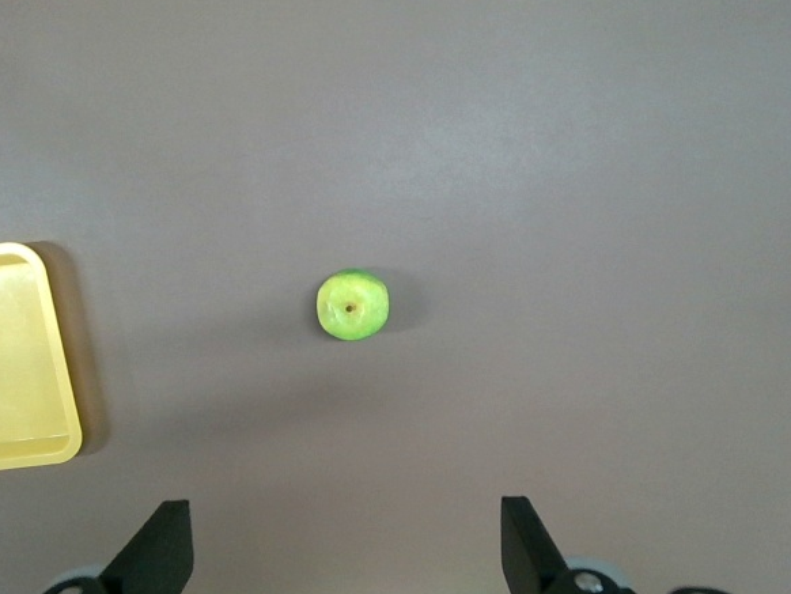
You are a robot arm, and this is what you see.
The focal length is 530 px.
What's the straight-line gap from fingertip to the apple?
approx. 15.5 inches
